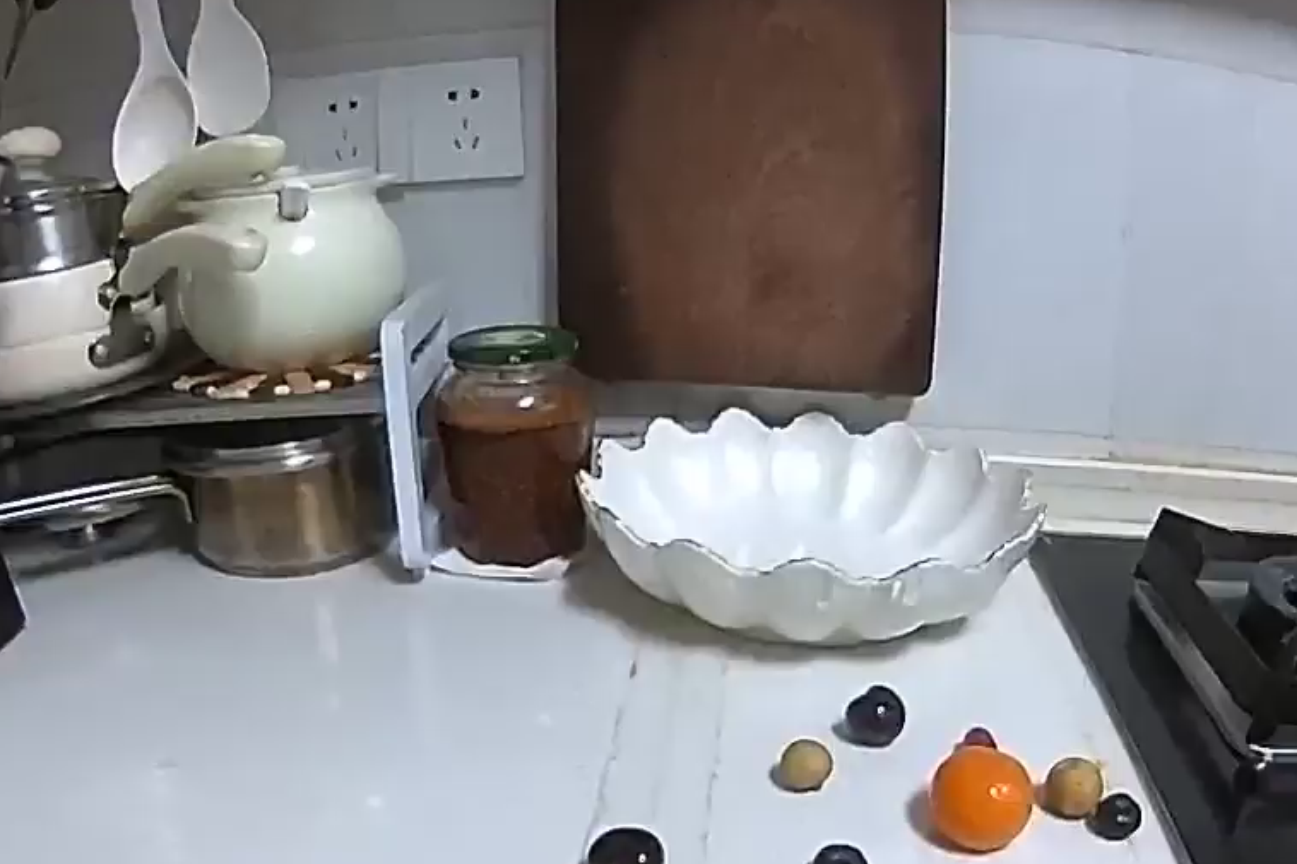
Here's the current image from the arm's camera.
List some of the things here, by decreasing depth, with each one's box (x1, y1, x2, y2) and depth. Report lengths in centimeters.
1. white scalloped bowl: [578, 411, 1042, 645], 71.2 cm
2. glass jar: [436, 325, 592, 566], 63.6 cm
3. dark purple grape: [842, 684, 907, 748], 47.8 cm
4. orange fruit: [929, 743, 1033, 852], 39.7 cm

